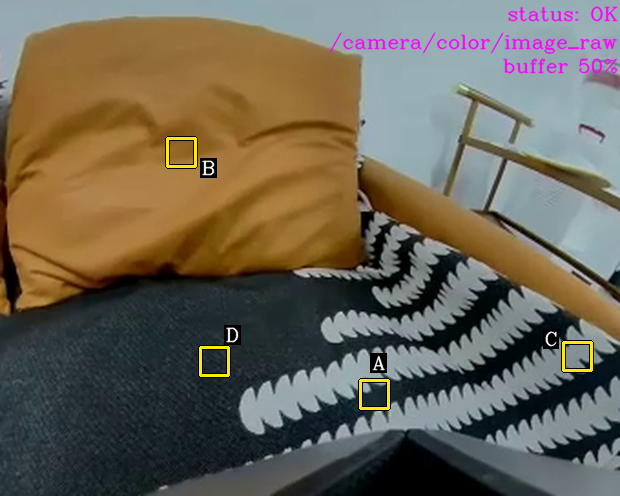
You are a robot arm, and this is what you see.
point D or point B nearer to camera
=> point D
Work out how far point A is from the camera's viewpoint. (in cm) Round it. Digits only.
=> 23
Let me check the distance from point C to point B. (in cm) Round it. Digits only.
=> 49
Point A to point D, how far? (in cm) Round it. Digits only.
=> 16
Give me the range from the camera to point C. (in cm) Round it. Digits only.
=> 16
